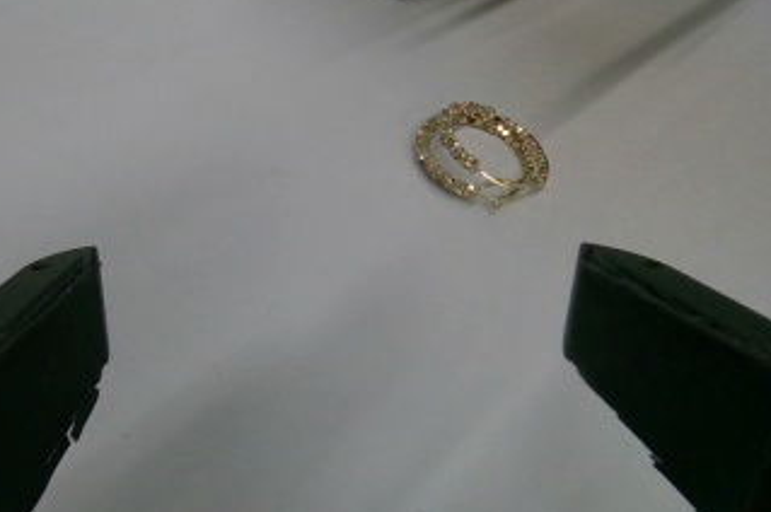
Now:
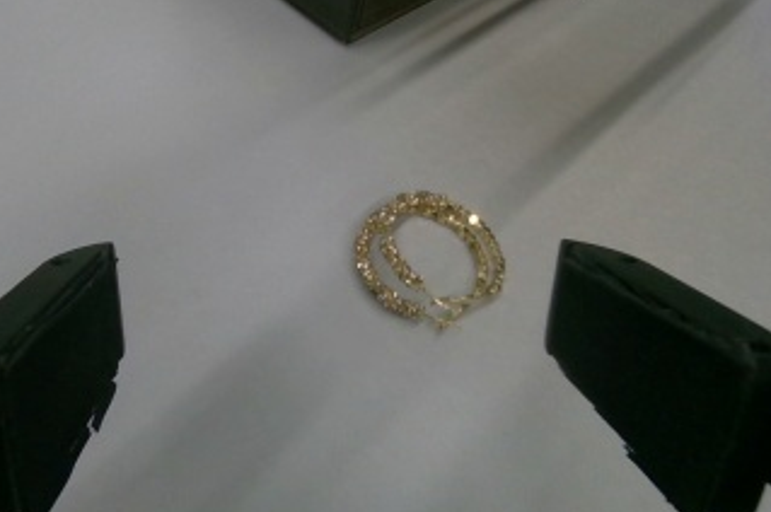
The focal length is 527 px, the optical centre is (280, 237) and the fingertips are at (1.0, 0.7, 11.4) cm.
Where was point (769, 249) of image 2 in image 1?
out of view
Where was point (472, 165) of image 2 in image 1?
[515, 91]
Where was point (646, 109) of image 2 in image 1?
[671, 57]
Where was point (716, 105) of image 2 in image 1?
[735, 57]
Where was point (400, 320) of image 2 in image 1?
[458, 197]
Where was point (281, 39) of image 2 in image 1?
out of view
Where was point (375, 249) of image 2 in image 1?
[435, 143]
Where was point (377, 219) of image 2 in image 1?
[434, 122]
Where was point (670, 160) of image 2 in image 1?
[695, 97]
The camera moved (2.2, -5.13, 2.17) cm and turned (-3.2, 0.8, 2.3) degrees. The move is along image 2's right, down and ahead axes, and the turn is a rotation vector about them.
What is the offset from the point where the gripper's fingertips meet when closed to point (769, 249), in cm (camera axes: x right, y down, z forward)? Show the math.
Match in image 1: out of view, so can't triangulate
Estimated depth ≈ 18.4 cm
Right of the camera ≈ 17.3 cm
Down from the camera ≈ 0.5 cm
Offset = (right, down, depth) - fingertips = (17.3, 0.5, 18.4) - (1.0, 0.7, 11.4) = (16.3, -0.2, 7.0) cm
Between the fingers? no
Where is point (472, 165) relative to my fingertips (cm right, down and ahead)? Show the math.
Match in image 1: (515, 91)
Lens distortion: small
Corrected for the turn = (515, 91) rotated by (3.2, -0.8, -2.3) degrees = (504, 50)
Shift in y = 50 - 165 = -115 px
Pixels from centre = 50 - 237 = -187 px
Depth = (focal length * move down - pixels from centre * move ahead) / shift = (527 * (-5.13) - (-187) * 2.17) / (-115) = (-2703.51 - (-405.79)) / (-115) = -2297.72 / (-115) = 20.0 cm
Right of the camera = (x - centre x) * depth / focal length = (472 - 280) * 20.0 / 527 = 7.3 cm
Down from the camera = (y - centre y) * depth / focal length = (165 - 237) * 20.0 / 527 = -2.7 cm
Offset = (right, down, depth) - fingertips = (7.3, -2.7, 20.0) - (1.0, 0.7, 11.4) = (6.3, -3.4, 8.6) cm
Between the fingers? no
